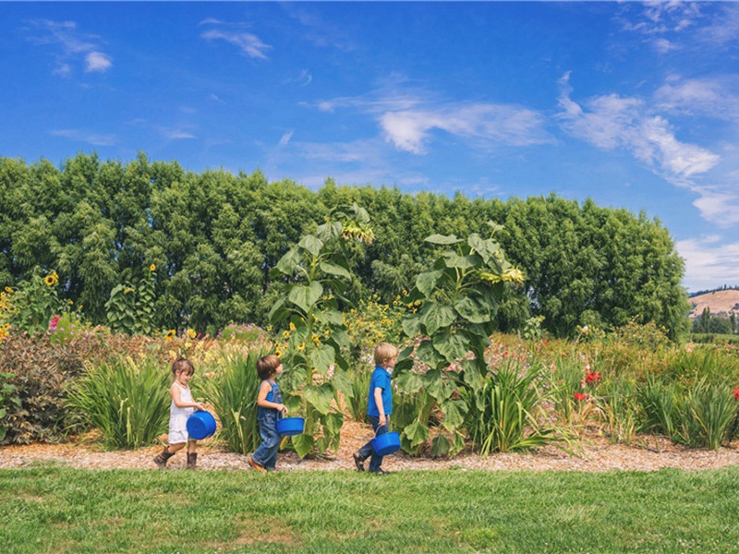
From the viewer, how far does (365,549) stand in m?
3.64

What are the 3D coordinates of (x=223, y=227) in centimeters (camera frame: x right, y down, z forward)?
(-347, -117, 1549)

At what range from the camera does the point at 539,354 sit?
32.2 feet

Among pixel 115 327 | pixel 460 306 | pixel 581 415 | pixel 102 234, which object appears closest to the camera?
pixel 460 306

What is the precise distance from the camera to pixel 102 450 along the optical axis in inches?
250

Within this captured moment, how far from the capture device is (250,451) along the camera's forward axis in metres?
5.98

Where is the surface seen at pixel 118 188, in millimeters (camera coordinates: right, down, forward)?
(-6127, -2155, 15992)

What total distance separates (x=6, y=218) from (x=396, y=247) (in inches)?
366

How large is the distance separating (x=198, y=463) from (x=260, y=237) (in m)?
10.6

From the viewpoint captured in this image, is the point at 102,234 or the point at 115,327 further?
the point at 102,234

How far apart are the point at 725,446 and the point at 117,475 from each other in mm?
6182

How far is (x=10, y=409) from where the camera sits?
21.9 ft

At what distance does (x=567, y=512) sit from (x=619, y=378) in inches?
176

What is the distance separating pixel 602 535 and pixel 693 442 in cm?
358

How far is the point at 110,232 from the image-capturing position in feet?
49.3

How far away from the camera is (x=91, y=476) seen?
5070 mm

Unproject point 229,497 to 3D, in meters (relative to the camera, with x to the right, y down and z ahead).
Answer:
(-0.97, 1.53, 4.55)

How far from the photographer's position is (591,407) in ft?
25.1

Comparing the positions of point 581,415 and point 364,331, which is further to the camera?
point 364,331

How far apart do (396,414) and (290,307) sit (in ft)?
4.61

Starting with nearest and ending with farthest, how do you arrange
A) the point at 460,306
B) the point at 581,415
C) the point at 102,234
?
the point at 460,306
the point at 581,415
the point at 102,234

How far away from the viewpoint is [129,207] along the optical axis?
15.7m
